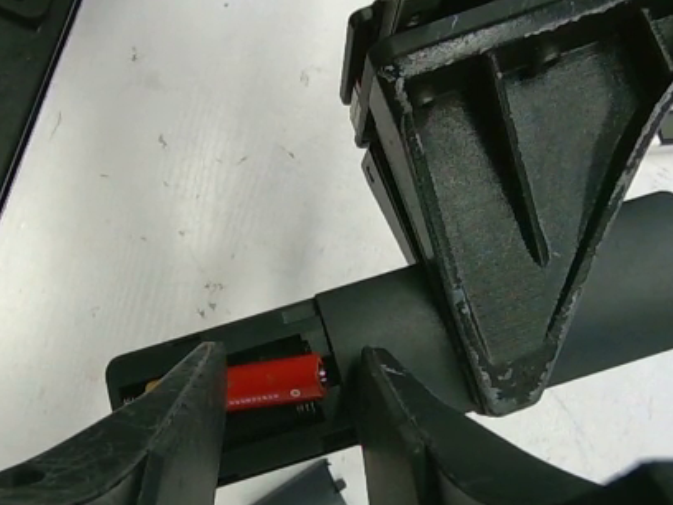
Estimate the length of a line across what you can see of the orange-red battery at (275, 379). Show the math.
True span ≈ 1.0 cm
Edge pixels: (272, 360), (279, 404)
Apparent span = √((279 - 272)² + (404 - 360)²) = 45 px
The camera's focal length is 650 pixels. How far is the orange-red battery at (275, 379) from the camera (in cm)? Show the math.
Distance from the camera = focal length × true span / apparent span = 650 × 1.0 / 45 = 14.4 cm
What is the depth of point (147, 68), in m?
0.374
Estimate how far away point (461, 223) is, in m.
0.147
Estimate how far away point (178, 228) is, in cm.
36.6
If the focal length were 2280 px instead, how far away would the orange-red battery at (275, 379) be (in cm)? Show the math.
Distance from the camera = focal length × true span / apparent span = 2280 × 1.0 / 45 = 50.7 cm
